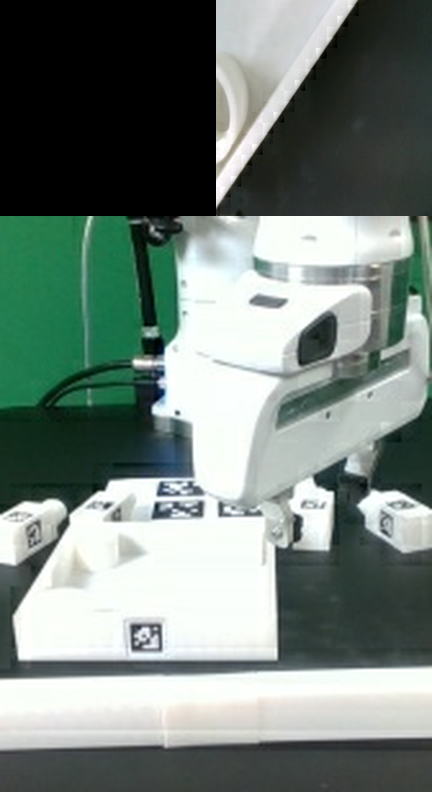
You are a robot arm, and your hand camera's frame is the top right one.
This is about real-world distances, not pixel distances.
Point (256,51) lies at a distance from point (380,197) of about 4.2 inches.
The distance separating point (385,115) and point (407,203) is roughly 1.7 inches.
The real-world distance between point (355,163) and point (343,179) is approximately 0.4 inches.
Along the camera's viewing axis, point (385,115) is 6.0 inches out.
Comparing point (407,203) and point (255,75), the smaller distance from the camera belongs to point (255,75).
